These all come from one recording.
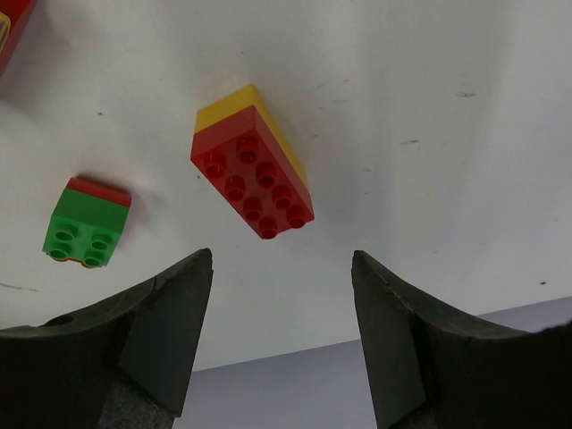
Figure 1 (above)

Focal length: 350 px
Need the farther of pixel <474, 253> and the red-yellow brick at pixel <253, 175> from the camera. Pixel <474, 253>, it's more distant.
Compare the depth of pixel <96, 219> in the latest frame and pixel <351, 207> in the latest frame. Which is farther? Looks like pixel <351, 207> in the latest frame.
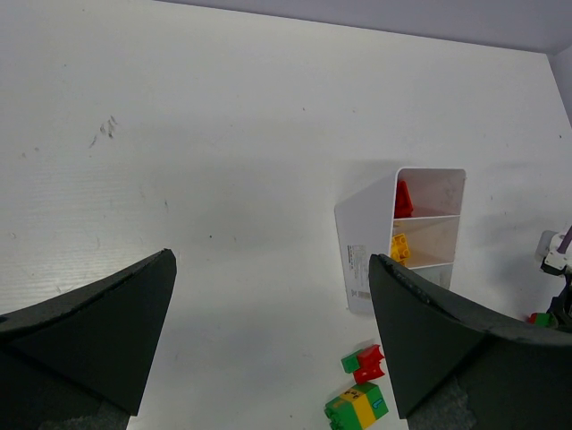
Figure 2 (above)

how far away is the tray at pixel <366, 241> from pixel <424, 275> Straight line: 10.2 centimeters.
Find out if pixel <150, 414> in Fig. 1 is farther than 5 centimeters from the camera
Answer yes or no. yes
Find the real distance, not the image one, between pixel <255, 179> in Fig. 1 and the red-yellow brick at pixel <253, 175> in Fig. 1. approx 0.3 centimeters
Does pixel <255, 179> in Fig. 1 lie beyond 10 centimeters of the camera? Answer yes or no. yes
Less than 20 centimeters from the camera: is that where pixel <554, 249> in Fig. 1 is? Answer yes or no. no
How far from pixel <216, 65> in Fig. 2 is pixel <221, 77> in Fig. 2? It's about 1.7 centimeters.
